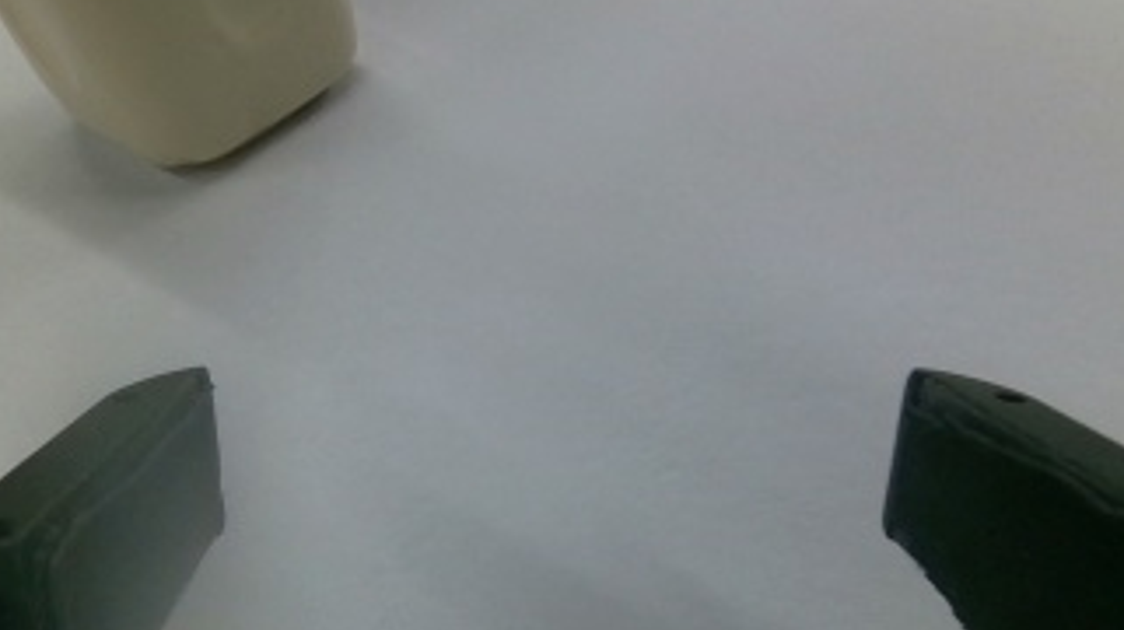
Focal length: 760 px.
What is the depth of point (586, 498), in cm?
14.6
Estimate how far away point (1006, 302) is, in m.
0.165
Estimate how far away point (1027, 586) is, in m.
0.073
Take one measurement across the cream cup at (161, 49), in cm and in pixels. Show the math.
Actual size ≈ 9.2 cm
Endpoints: (22, 49), (355, 49)
Size in the image = 355 - 22 = 333 px
